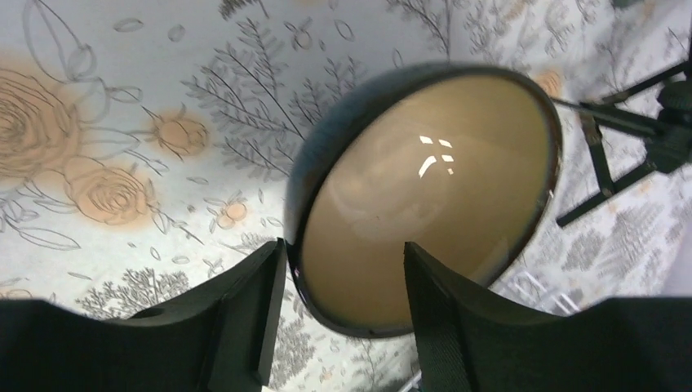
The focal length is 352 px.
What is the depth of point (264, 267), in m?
0.111
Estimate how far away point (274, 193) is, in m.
0.178
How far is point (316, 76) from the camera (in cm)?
15.7
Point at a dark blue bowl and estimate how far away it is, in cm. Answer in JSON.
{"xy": [433, 188], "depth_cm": 17.3}
